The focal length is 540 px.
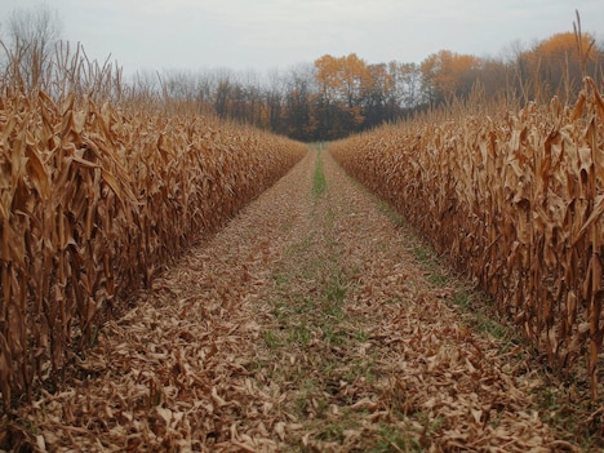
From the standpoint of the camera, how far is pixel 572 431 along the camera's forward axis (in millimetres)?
3278

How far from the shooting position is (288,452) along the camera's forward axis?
3.29 meters

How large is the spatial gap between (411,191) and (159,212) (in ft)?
18.2

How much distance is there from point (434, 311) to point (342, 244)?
3.81 meters

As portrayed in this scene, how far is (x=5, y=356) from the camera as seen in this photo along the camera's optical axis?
3.34 m

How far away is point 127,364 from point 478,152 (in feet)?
14.7

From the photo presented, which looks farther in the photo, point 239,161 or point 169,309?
point 239,161

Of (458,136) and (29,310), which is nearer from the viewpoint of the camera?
(29,310)

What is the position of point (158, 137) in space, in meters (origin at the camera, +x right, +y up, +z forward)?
(-1.90, 1.18, 7.21)

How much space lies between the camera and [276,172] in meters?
24.6

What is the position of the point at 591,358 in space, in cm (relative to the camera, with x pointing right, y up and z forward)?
(183, -83, 334)

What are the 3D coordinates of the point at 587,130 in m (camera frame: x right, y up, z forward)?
(1.86, 0.62, 3.46)

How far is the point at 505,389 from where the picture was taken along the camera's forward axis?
388 centimetres

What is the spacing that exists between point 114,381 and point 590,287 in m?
3.43

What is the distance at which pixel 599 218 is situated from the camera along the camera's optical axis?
3249mm

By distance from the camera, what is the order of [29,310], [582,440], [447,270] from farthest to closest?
[447,270]
[29,310]
[582,440]

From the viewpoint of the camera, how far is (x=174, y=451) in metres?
3.23

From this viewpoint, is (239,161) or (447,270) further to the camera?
(239,161)

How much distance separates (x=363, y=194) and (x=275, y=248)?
941 cm

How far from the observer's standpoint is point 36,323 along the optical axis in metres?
3.85

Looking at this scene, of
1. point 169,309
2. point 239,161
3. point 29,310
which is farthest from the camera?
point 239,161

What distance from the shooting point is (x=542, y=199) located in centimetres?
416

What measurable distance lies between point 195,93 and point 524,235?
43.6ft
